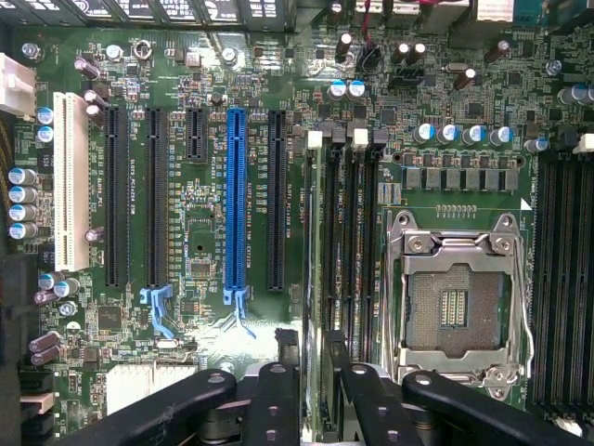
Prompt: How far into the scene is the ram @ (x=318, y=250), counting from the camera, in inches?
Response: 7.6

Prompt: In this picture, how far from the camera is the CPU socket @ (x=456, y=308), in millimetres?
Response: 197

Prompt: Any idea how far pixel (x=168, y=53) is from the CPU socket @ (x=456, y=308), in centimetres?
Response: 20.4

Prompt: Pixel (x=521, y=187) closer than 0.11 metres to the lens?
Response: No.

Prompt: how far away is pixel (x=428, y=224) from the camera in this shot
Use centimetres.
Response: 19.7

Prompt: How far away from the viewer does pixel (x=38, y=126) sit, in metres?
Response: 0.188

